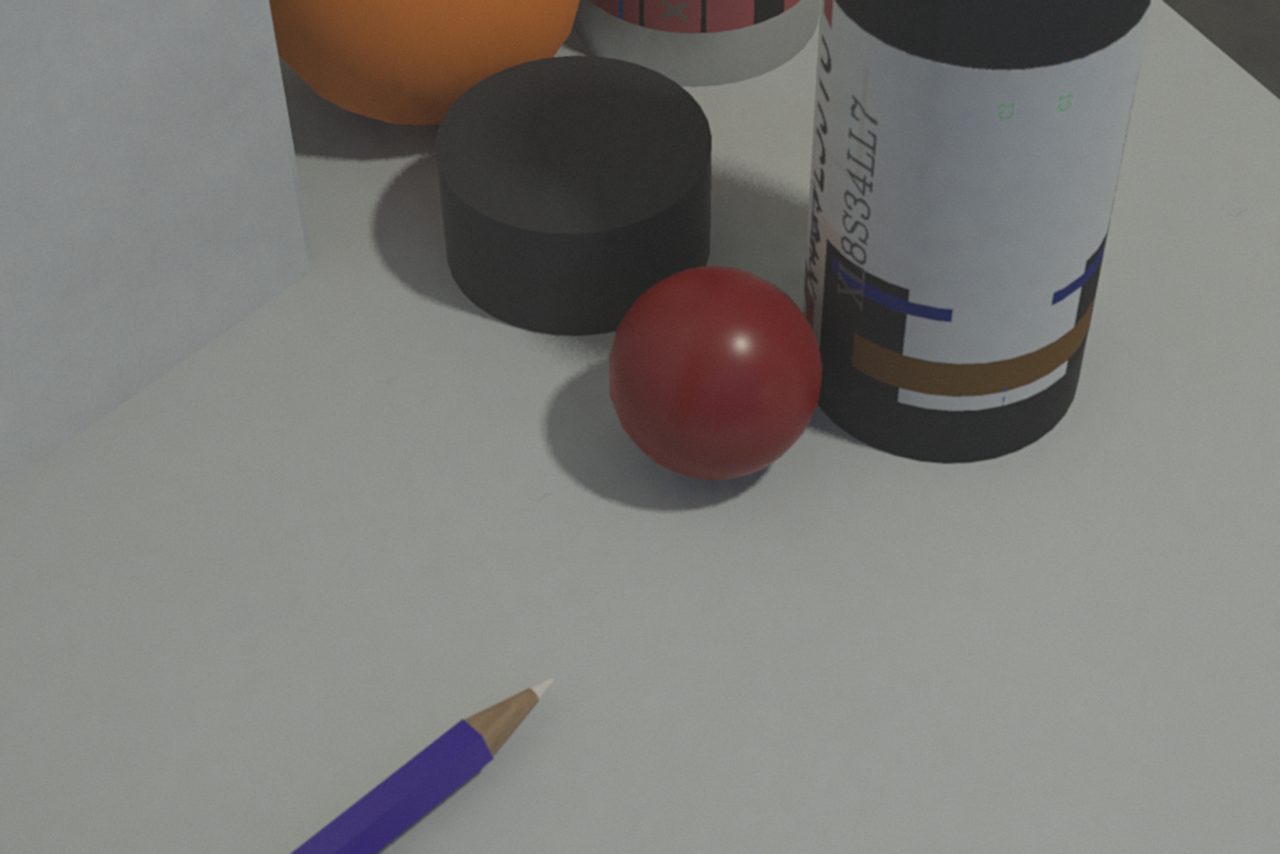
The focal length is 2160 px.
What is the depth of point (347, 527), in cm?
40.5
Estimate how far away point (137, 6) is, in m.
0.379
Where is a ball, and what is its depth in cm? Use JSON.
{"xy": [714, 373], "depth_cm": 38.4}
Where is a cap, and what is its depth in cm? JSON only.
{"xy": [573, 191], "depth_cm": 42.7}
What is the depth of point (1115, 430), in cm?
41.9
